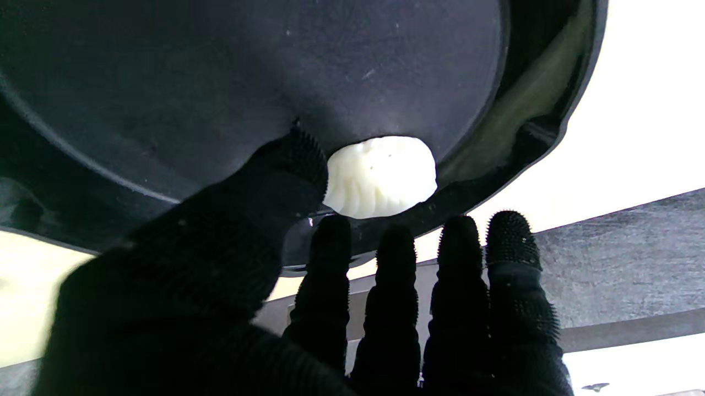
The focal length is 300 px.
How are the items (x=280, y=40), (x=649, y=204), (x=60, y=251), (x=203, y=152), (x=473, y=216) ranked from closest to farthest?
1. (x=280, y=40)
2. (x=203, y=152)
3. (x=60, y=251)
4. (x=473, y=216)
5. (x=649, y=204)

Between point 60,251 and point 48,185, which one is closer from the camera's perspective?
point 48,185

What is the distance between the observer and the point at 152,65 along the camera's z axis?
10.1cm

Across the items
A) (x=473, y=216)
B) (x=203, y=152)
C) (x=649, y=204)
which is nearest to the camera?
(x=203, y=152)

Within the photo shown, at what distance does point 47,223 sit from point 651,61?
0.910 ft

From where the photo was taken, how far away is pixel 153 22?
0.295ft

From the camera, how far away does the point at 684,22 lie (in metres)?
0.125

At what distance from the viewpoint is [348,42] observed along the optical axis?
0.353 ft

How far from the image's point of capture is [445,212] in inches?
7.80

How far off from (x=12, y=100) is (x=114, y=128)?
0.091 ft

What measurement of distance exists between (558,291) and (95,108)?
43.9 centimetres

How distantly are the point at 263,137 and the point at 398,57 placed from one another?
6.9 centimetres

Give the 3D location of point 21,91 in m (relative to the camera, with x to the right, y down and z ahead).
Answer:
(-0.110, -0.035, 0.095)

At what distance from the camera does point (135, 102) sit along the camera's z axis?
111mm

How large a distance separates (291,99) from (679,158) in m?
0.324

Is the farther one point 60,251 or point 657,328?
point 657,328

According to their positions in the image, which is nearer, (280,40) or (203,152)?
(280,40)

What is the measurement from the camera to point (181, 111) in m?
0.119

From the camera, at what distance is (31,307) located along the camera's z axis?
0.930 ft

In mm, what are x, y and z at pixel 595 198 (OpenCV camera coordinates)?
(231, -2, 295)

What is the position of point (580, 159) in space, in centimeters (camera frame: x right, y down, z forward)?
(16.1, -3.0, 21.8)

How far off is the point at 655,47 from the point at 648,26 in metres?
0.017

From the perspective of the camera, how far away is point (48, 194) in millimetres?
116
